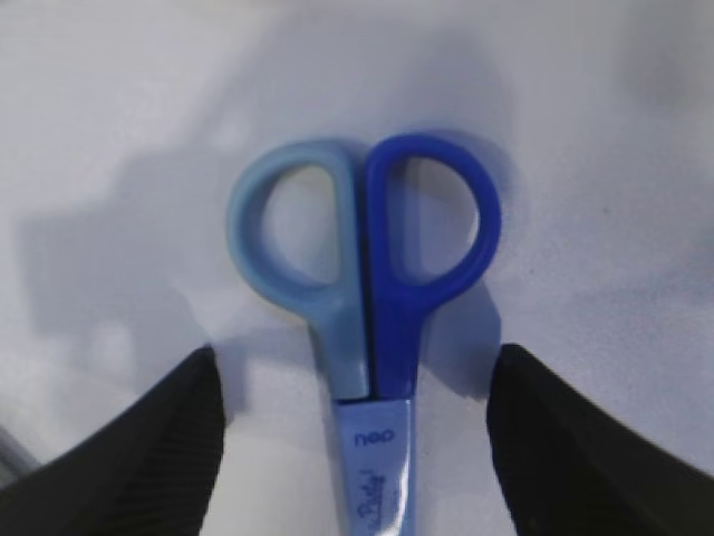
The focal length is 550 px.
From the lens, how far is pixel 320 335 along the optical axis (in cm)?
11.2

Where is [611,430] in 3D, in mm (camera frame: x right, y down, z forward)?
(38, 28, 84)

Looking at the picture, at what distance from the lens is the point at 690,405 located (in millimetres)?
128

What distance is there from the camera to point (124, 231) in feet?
0.354

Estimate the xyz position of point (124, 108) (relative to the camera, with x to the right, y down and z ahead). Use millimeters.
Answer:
(-43, -25, 101)

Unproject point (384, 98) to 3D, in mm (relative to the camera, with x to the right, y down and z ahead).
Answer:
(5, -28, 103)

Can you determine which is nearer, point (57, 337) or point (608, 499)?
point (608, 499)

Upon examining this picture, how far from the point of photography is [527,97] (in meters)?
0.104

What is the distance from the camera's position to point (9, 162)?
10.3 centimetres

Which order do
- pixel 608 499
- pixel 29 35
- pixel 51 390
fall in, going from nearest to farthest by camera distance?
pixel 608 499, pixel 29 35, pixel 51 390

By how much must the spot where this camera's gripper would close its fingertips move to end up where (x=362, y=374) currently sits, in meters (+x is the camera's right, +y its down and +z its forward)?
(0.002, 0.001, -0.008)

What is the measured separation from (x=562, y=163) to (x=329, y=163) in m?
0.046

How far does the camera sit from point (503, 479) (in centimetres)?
11.2

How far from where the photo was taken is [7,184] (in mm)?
104

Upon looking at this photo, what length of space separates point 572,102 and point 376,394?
70mm

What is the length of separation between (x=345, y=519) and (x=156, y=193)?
8.8 centimetres

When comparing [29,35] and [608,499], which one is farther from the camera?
[29,35]

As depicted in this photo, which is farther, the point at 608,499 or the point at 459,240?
the point at 459,240

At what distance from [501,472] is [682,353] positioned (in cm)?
5.0

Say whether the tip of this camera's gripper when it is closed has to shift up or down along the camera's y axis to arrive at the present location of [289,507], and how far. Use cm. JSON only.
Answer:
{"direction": "down", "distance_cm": 3.6}

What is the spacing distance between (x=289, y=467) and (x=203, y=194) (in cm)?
6.6

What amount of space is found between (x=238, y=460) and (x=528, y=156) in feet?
0.302

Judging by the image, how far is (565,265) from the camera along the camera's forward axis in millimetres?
115

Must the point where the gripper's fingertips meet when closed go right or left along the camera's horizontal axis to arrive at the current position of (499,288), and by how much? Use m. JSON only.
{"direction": "right", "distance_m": 0.031}

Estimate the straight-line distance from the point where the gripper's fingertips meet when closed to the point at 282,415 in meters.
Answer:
0.020

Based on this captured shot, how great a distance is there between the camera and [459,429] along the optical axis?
0.415 ft

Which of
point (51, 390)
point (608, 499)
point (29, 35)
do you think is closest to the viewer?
point (608, 499)
